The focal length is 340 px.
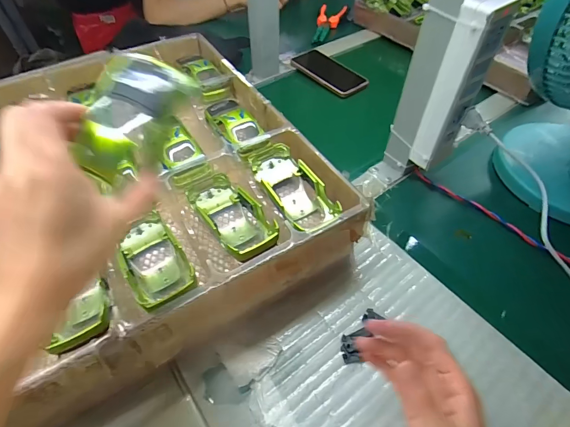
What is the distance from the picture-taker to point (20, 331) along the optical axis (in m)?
0.18

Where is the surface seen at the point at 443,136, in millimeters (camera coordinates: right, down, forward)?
(193, -94, 413)

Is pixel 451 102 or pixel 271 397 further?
pixel 451 102

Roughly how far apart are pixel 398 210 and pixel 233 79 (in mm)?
308

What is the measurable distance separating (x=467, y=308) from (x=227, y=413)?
0.27m

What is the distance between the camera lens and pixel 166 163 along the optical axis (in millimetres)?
403

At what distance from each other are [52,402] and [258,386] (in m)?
0.17

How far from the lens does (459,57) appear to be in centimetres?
34.2

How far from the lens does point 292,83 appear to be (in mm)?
744

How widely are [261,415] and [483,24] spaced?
40.7 cm

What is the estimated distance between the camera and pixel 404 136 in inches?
17.85

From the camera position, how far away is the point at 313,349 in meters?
0.34

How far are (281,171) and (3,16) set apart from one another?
2.10 m

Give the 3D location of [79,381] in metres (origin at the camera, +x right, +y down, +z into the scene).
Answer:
(-0.155, 0.127, 0.257)

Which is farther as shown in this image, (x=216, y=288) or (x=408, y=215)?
(x=408, y=215)

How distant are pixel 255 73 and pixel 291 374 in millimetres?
555

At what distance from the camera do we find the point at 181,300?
27.9 centimetres

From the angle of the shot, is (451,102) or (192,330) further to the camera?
(451,102)

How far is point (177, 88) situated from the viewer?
0.751ft

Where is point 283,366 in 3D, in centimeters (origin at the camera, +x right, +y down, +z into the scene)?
(-0.1, 14.9, 33.2)

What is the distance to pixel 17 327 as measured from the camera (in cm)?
17.4

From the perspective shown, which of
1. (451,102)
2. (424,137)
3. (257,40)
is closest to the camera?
(451,102)

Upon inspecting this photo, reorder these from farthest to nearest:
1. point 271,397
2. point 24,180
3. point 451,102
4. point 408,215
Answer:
point 408,215, point 451,102, point 271,397, point 24,180
